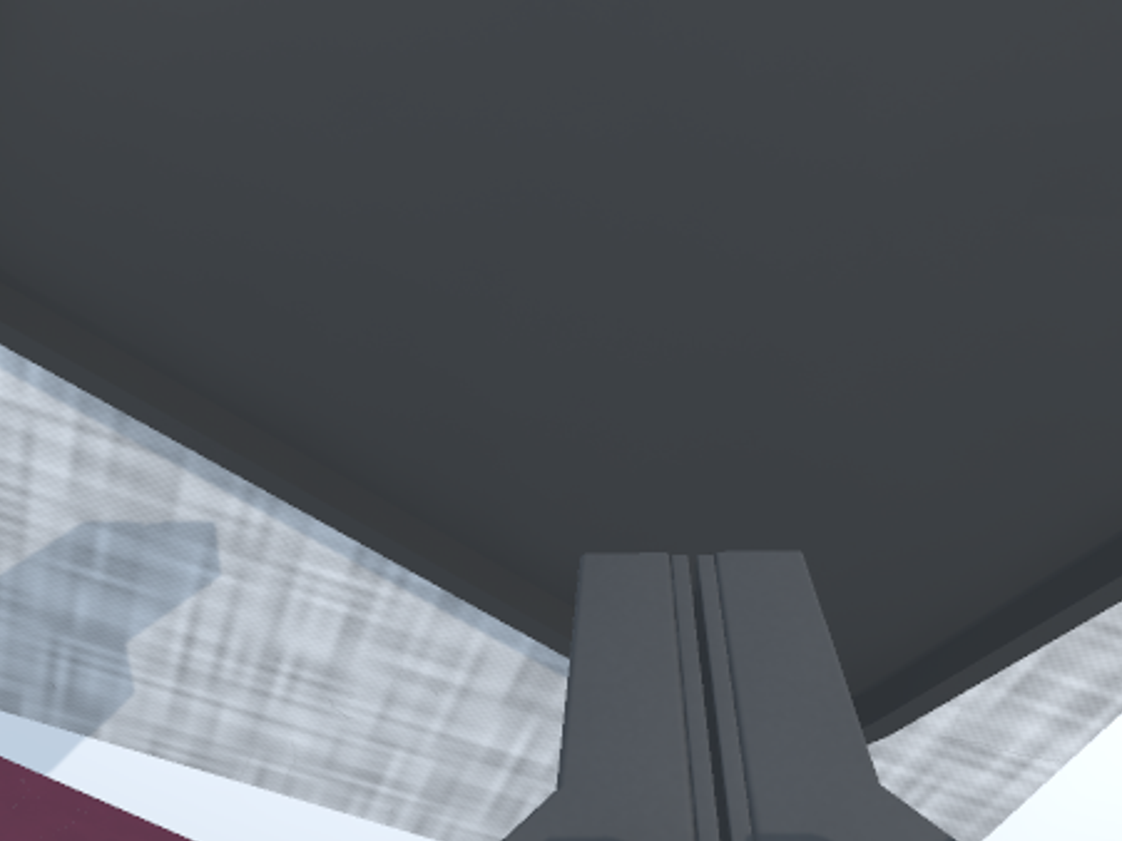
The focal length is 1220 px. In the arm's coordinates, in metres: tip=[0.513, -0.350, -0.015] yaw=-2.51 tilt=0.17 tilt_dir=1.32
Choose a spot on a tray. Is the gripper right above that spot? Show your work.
Tray: at (677, 125)
Going straight down, the gripper lands at: (718, 185)
Error right in the image ≈ -0.007 m
Error up in the image ≈ 0.010 m
Image right, in the arm's axes = (cos(yaw), sin(yaw)) = (cos(-2.51), sin(-2.51)) = (-0.807, -0.590)
Image up, in the arm's axes = (-sin(yaw), cos(yaw)) = (0.590, -0.807)
Move = error right × image right + error up × image up = -0.007 × (-0.807, -0.590) + 0.010 × (0.590, -0.807) = (0.012, -0.004) m
New position = tip + move = (0.513, -0.350) + (0.012, -0.004) = (0.525, -0.354) m
Distance to move = √(0.012² + (-0.004)²) = 0.013 m
Lined up (within 0.02 m)? 0.013 < 0.02, so yes
